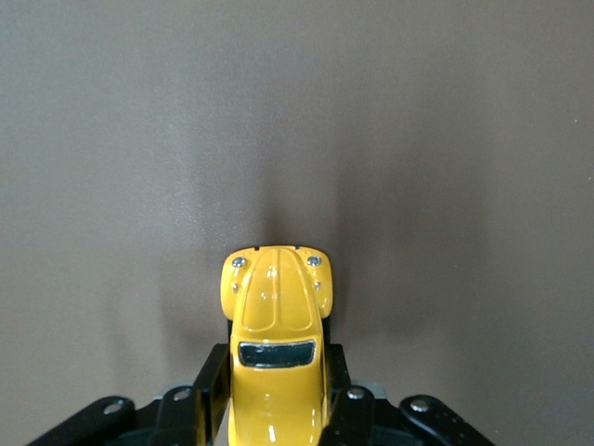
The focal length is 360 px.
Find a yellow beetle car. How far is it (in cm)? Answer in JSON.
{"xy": [275, 287], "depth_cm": 14.2}
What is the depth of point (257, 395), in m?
0.132
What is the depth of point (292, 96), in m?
0.157
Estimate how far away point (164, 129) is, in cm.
15.6
